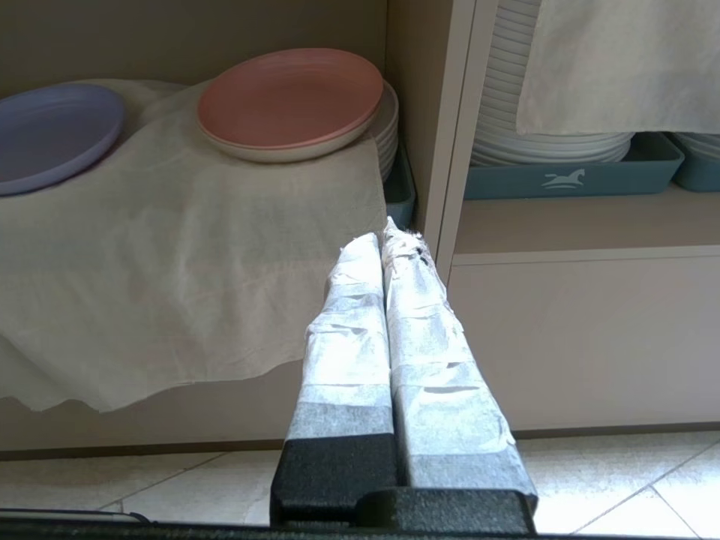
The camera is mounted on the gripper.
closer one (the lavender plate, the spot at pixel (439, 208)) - the spot at pixel (439, 208)
